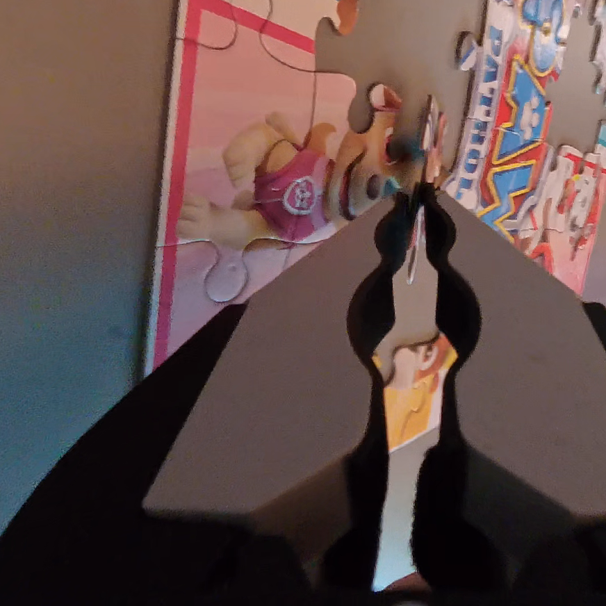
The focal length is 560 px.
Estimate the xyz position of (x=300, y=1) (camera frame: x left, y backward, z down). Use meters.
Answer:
(0.000, -0.115, -0.064)

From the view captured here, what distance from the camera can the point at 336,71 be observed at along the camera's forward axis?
0.128 meters

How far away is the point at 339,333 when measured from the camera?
0.090 meters

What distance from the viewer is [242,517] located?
0.224ft

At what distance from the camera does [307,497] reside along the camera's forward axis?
70mm

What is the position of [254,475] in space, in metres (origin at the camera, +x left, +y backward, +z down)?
(0.005, -0.072, 0.020)

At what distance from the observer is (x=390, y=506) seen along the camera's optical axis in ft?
0.707

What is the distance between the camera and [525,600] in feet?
0.170

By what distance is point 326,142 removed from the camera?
5.24 inches

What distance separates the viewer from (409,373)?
194 mm

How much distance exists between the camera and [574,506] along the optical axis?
2.42 inches
